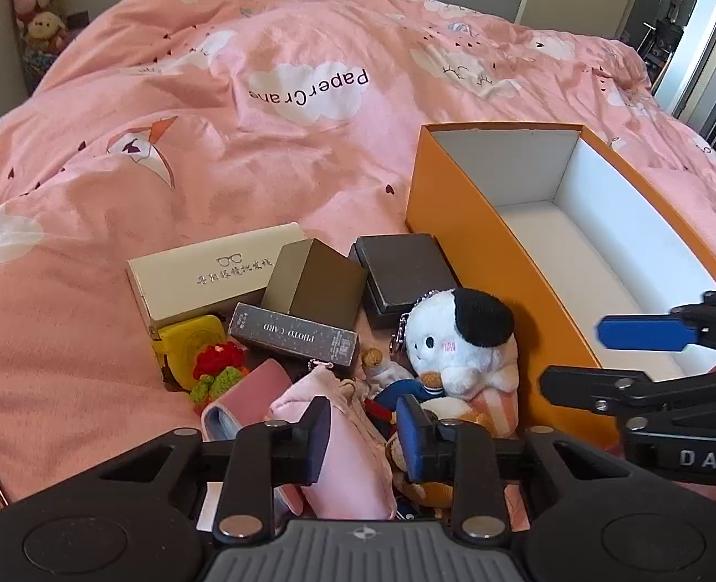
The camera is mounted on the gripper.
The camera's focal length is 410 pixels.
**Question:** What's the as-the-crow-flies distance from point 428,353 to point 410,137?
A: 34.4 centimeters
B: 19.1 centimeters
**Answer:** A

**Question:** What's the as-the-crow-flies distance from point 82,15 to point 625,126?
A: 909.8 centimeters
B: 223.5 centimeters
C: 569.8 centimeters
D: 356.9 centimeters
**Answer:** B

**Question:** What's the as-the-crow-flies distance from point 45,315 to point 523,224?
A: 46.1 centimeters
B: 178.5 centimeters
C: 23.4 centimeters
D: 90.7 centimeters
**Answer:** A

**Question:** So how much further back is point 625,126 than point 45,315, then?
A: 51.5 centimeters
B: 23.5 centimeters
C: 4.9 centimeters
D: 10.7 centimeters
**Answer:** A

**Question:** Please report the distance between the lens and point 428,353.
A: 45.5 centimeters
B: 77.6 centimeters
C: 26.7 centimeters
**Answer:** C

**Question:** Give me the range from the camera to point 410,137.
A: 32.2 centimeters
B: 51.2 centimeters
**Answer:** B

